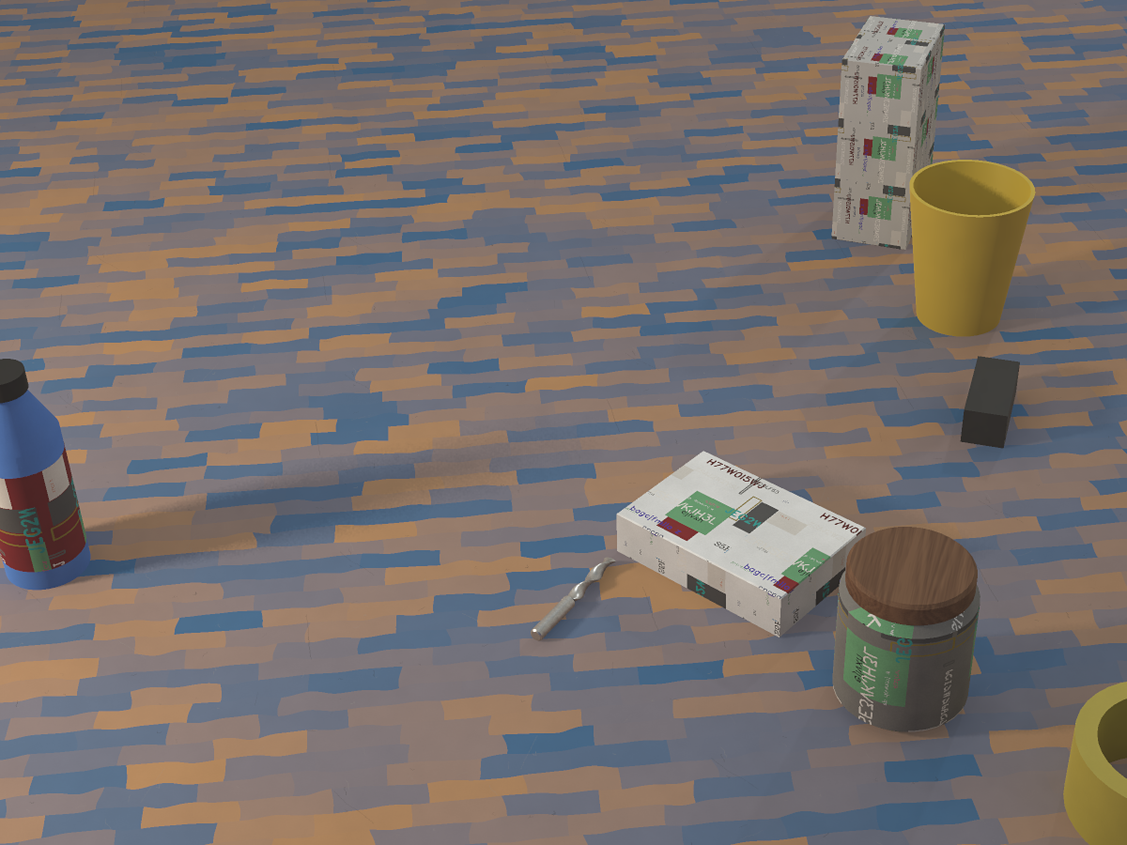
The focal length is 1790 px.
Which of the cup at <966, 245> and the jar at <905, 629> is at the front, depth-wise?

the jar

Depth of the box at <739, 542> from the viewer? No need to be exact.

4ft

How far back from the lens is the surface at <1006, 253>? No need to be exact.

4ft

How far is the surface at <756, 357> from where the picture was taken? No need to be exact.

4ft

Please tell me the depth of the surface at <33, 366> as seen from the camera. No need to be exact.

5ft

How far does the camera sit from the surface at <853, 516>? No need to be exact.

4ft

If you measured straight from the box at <739, 542> to the cup at <966, 245> with a ruler, what would you get? No need to be exact.

1ft

What depth does the camera see the surface at <577, 581> at? No need to be exact.

4ft

